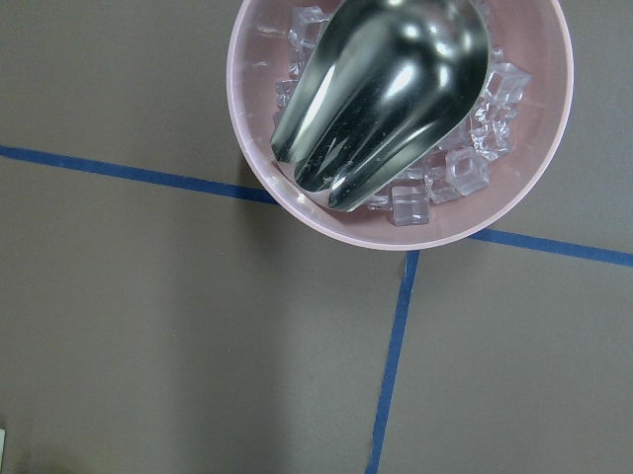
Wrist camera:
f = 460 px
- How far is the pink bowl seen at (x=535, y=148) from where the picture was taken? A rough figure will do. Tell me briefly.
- Somewhere near 28 cm.
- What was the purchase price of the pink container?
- The photo cannot show that.
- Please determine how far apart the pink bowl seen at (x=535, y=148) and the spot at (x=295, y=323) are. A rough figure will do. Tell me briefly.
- Best guess: 22 cm.
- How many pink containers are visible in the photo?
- One.
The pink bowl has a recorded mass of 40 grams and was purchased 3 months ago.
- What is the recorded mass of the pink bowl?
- The recorded mass of the pink bowl is 40 grams.
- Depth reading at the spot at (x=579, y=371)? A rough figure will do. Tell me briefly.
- Approximately 37 cm.
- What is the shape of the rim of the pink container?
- Round.
